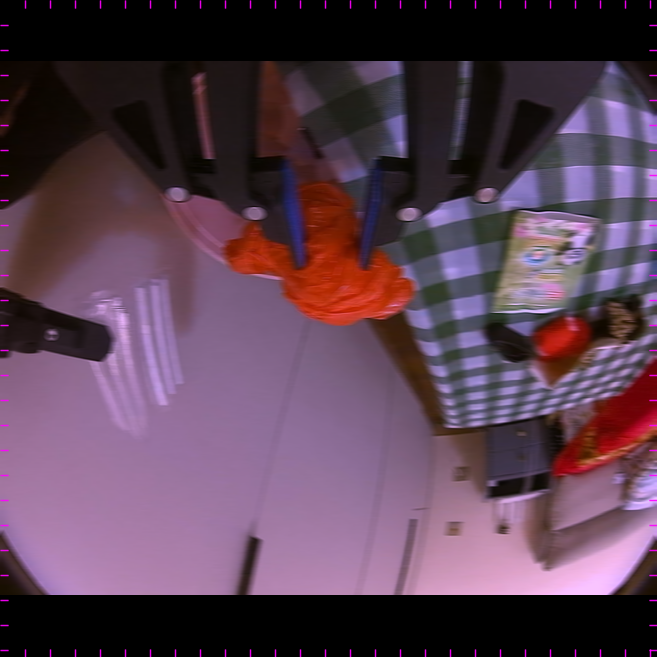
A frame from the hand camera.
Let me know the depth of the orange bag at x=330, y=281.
4.5 inches.

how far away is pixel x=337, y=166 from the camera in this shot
5.9 inches.

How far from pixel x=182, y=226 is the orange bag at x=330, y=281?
9.4 inches.

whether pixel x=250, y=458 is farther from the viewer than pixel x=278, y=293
No.

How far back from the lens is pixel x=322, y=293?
4.8 inches.

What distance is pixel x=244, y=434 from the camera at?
11.4 inches.

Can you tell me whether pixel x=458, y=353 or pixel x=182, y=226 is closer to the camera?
Pixel x=182, y=226.

